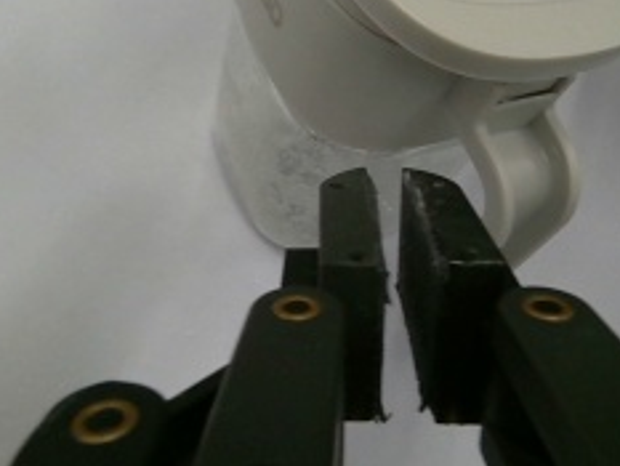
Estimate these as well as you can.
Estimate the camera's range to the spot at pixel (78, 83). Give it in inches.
Approx. 8.1 inches
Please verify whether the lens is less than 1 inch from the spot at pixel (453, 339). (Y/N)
N
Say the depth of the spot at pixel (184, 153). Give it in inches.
Approx. 8.0 inches
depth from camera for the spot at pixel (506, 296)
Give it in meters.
Approx. 0.074 meters
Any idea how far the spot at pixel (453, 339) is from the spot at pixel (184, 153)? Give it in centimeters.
Approx. 14.5 centimeters
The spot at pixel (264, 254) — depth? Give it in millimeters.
Approx. 195 millimeters
